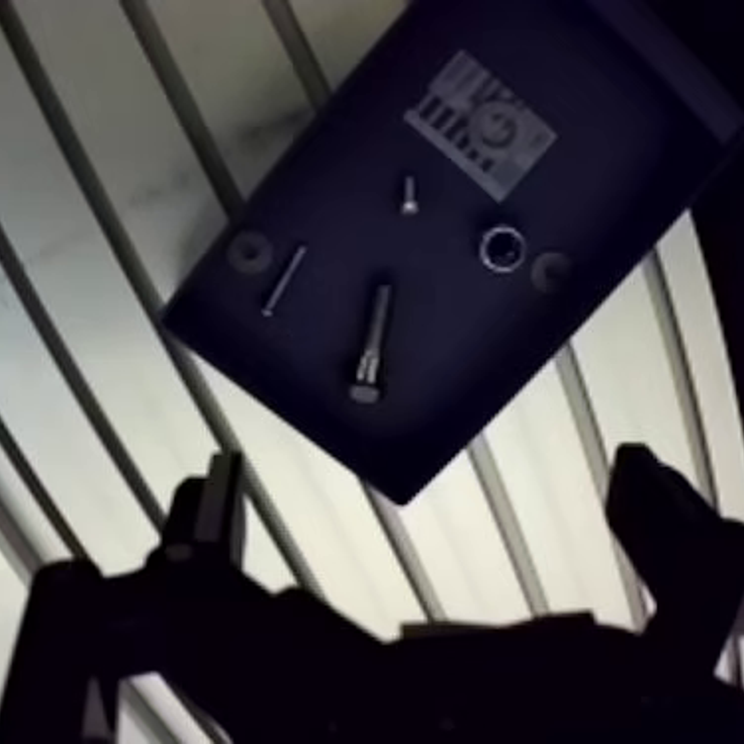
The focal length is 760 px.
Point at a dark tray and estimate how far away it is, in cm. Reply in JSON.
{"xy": [557, 125], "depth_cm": 27.0}
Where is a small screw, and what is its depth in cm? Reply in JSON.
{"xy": [410, 208], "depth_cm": 28.0}
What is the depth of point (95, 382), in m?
0.329
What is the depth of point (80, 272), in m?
0.311
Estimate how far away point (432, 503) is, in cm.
33.9
